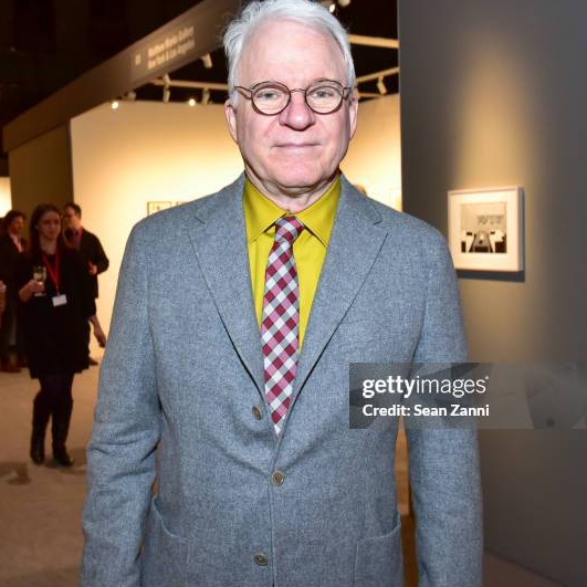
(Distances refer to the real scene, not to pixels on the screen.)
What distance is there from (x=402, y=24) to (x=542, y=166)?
4.68ft

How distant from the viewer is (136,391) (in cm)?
150

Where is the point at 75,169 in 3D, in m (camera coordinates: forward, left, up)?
(11.57, 3.33, 1.89)

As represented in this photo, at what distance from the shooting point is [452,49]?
437 cm

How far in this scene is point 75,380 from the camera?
9647 millimetres

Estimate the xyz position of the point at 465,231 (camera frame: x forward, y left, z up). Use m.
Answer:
(4.33, -0.98, 0.35)

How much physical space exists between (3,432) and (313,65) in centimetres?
667

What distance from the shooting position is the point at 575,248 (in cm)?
371

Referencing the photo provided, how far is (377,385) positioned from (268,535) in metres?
0.35

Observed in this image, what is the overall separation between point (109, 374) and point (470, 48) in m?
3.43

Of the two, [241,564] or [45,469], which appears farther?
[45,469]

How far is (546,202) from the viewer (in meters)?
3.85

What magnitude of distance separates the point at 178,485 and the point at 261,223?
0.55 m

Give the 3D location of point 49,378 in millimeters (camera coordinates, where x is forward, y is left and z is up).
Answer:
(5915, 1902, -662)

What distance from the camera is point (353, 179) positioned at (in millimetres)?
10508

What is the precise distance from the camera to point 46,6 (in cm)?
1538

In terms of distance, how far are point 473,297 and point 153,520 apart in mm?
3120

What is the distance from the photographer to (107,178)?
1159 centimetres

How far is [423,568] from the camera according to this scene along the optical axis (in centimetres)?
152

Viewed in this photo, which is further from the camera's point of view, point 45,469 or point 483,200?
point 45,469

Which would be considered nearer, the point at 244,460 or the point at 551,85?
the point at 244,460

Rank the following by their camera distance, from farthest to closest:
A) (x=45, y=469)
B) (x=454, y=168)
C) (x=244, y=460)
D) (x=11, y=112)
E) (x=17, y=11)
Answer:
(x=11, y=112), (x=17, y=11), (x=45, y=469), (x=454, y=168), (x=244, y=460)

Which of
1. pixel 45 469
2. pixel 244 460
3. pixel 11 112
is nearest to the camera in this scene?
pixel 244 460
